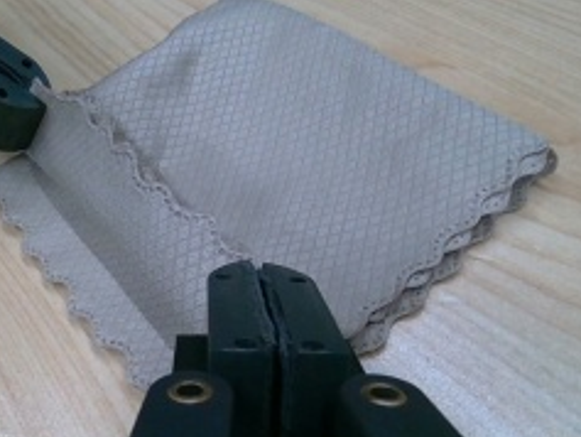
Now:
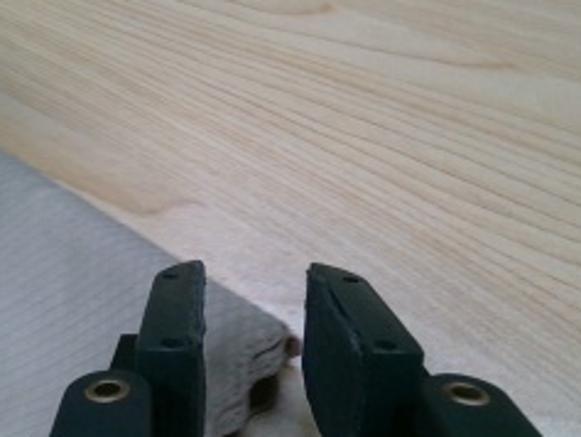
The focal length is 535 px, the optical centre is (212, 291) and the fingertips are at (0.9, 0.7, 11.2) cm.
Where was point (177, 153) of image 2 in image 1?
[428, 29]
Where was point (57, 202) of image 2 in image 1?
[339, 36]
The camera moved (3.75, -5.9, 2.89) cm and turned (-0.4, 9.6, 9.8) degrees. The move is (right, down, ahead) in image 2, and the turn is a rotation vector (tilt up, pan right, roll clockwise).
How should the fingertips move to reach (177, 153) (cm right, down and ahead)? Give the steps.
Match in image 1: (428, 29)
Lens distortion: small
Corrected for the turn = (428, 29) rotated by (0.4, -9.6, -9.8) degrees = (285, 12)
Disparity in y = 12 - 153 = -141 px
Pixels from centre = 12 - 291 = -279 px
Depth = (focal length × move down - pixels from centre × move ahead) / disparity = (535 × (-5.9) - (-279) × 2.89) / (-141) = (-3156.5 - (-806.31)) / (-141) = -2350.19 / (-141) = 16.7 cm
Right of the camera = (x - centre x) × depth / focal length = (177 - 212) × 16.7 / 535 = -1.1 cm
Down from the camera = (y - centre y) × depth / focal length = (153 - 291) × 16.7 / 535 = -4.3 cm
Offset = (right, down, depth) - fingertips = (-1.1, -4.3, 16.7) - (0.9, 0.7, 11.2) = (-2.0, -5.0, 5.5) cm
Between the fingers? no
